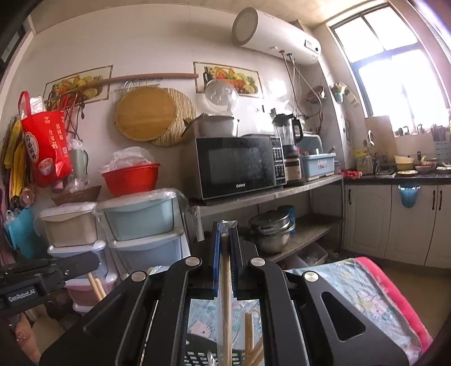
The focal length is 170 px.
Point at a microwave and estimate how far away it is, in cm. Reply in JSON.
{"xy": [218, 167], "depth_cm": 72.7}
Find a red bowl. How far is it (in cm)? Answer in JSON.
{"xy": [140, 178], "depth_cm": 64.3}
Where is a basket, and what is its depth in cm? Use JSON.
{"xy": [90, 194], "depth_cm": 58.9}
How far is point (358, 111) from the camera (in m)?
1.282
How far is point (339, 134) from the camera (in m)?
1.338
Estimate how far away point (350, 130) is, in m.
1.415
